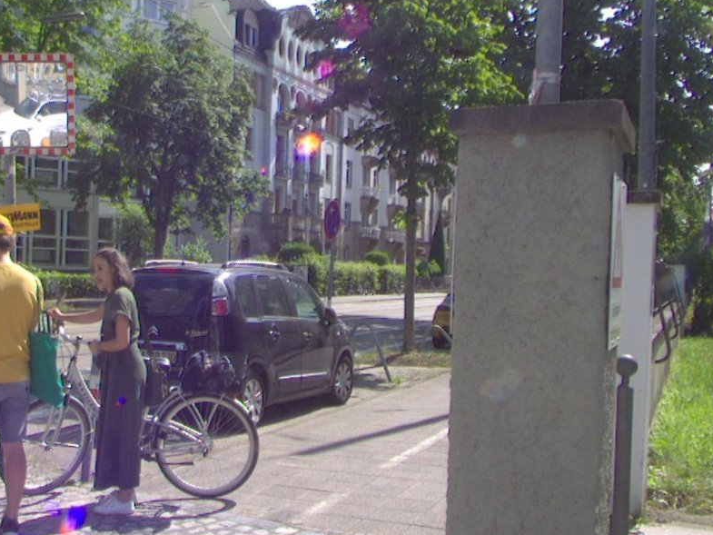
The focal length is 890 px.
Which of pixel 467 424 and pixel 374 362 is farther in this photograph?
pixel 374 362

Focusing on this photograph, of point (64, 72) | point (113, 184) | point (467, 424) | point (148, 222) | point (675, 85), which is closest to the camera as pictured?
point (64, 72)

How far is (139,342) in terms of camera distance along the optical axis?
5.64m

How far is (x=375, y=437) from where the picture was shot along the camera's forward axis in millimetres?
8584

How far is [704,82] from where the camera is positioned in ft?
89.3

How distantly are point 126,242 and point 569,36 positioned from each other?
147ft

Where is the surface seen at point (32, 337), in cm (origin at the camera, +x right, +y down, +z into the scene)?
(-182, 38, 477)

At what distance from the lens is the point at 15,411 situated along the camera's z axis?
473cm

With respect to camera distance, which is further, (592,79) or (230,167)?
(230,167)

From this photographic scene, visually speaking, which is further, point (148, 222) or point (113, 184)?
point (148, 222)

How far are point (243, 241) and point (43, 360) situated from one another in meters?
55.8

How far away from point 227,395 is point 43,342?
1419 mm

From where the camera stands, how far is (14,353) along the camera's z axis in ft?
15.3

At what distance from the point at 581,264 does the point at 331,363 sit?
8.19m

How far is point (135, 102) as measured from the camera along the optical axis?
35.3 metres

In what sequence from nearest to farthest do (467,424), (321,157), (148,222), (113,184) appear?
(467,424) → (113,184) → (148,222) → (321,157)

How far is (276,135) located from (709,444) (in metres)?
57.2

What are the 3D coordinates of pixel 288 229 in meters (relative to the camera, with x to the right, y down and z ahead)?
(-4.85, -2.53, 61.76)

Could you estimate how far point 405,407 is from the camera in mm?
10889

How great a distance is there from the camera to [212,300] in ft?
28.1

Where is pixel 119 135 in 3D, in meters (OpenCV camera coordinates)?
(-9.60, -5.15, 35.22)

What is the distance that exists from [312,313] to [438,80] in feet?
22.9

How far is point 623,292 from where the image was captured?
2.77 meters
